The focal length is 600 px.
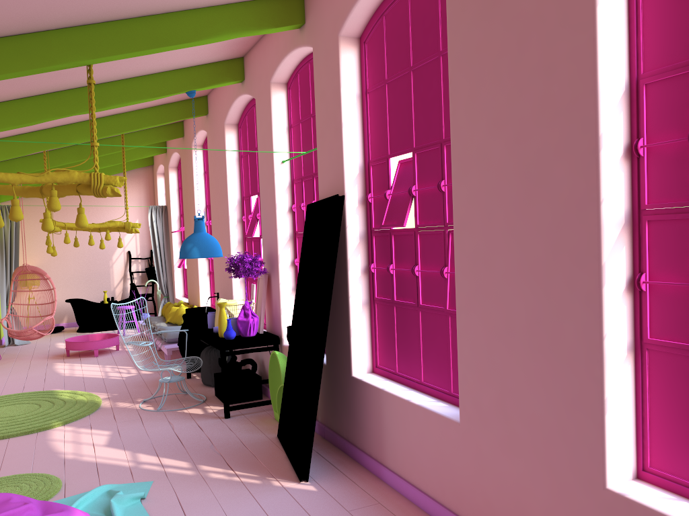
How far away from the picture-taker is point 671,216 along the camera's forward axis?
8.29ft

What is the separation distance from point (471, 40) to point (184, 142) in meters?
8.58

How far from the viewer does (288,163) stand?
6596 millimetres

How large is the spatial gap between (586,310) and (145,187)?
1361 centimetres

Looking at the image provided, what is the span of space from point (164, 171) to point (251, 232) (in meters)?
6.25

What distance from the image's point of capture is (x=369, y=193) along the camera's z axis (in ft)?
16.3

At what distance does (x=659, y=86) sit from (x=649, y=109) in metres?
0.10

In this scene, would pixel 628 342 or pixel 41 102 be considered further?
pixel 41 102

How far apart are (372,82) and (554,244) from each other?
2551 mm

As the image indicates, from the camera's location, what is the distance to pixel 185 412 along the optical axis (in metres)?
6.60

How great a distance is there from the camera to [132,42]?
4.85 metres

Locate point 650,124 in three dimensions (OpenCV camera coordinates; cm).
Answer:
(133, -61, 260)

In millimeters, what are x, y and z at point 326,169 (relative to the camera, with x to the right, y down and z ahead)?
(-156, -837, 5236)

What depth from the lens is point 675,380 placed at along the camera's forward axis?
2566 millimetres

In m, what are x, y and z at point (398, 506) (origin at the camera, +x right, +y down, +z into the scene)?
(0.37, 1.67, 4.12)

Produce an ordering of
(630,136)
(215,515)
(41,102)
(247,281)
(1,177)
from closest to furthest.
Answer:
(630,136)
(215,515)
(1,177)
(41,102)
(247,281)

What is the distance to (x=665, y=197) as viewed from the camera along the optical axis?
2555 mm

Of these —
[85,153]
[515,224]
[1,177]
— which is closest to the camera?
[515,224]

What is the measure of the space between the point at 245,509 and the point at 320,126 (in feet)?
10.5

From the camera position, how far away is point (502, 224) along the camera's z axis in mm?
3183

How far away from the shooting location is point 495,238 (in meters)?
3.25

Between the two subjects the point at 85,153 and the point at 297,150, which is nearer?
the point at 297,150

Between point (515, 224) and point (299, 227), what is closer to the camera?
point (515, 224)
